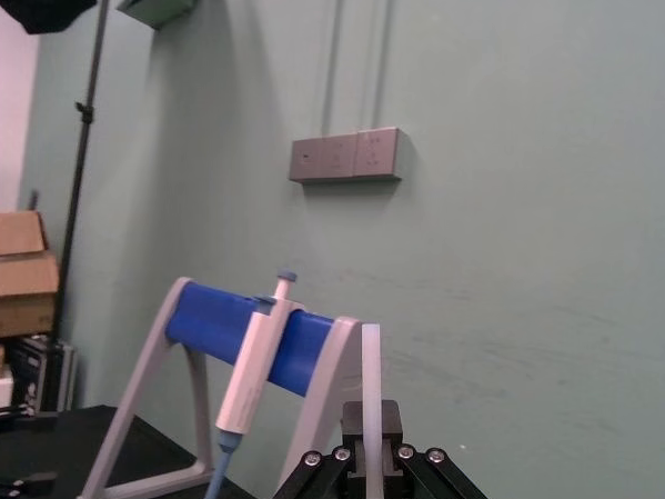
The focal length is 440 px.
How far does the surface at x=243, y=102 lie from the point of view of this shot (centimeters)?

113.0 centimeters

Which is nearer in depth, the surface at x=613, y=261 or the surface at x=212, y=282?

the surface at x=613, y=261

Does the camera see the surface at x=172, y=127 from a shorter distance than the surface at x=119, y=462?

no

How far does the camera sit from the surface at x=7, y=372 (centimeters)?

154.6 centimeters

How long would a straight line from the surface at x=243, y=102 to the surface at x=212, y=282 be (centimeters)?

46.9 centimeters

